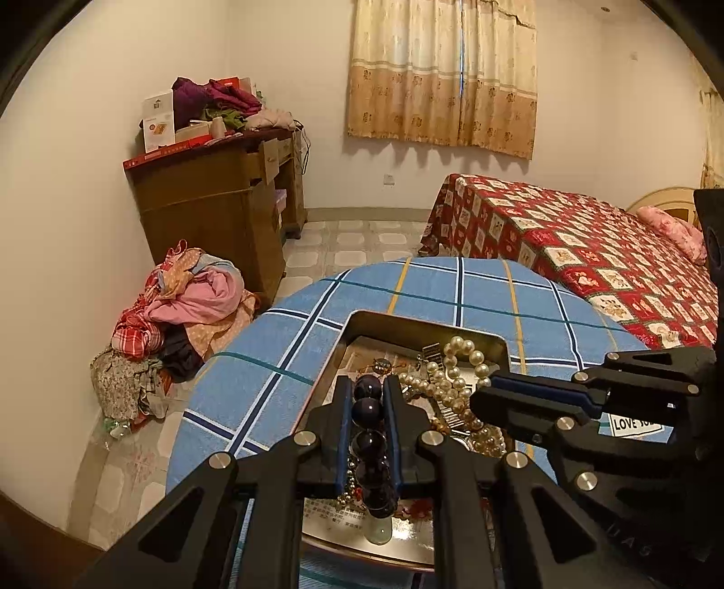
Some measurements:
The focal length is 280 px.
Question: Out of the spot at (408, 356) and the spot at (134, 219), which is closer in? Tell me briefly.
Answer: Looks like the spot at (408, 356).

Question: Depth reading at the wooden desk? Tell me briefly. Write N/A for anything that's not in the picture.
Answer: About 91.0 cm.

Question: For this image, determine the depth of the blue plaid cloth located at (272, 354). Tell me briefly. Write N/A for anything that's not in the picture.
Answer: Around 26.3 cm.

